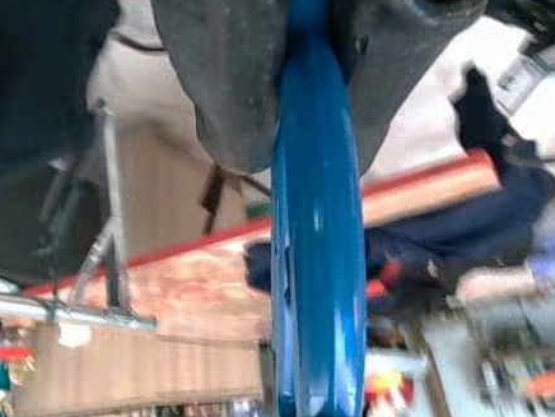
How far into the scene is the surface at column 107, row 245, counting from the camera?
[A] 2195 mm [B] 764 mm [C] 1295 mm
B
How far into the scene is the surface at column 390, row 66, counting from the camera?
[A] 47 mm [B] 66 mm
B
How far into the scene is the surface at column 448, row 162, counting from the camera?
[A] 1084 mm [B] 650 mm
B
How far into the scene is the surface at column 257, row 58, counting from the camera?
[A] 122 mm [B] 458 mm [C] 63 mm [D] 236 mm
C
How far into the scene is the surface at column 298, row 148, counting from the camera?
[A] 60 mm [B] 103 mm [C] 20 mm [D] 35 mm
A
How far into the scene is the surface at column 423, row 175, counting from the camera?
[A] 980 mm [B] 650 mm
B
